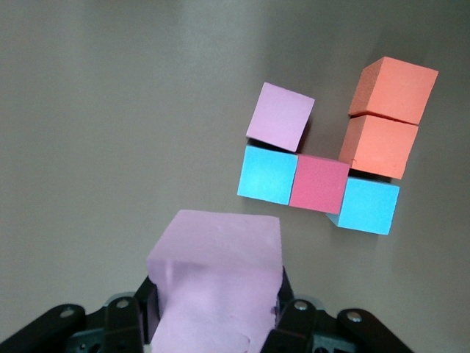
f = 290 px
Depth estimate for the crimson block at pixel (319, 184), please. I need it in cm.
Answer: 32.6
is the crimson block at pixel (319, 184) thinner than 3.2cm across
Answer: No.
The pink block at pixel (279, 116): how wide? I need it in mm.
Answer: 59
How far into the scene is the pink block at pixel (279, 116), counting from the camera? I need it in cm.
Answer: 31.7
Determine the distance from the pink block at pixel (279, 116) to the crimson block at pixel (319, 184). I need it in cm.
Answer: 8.9
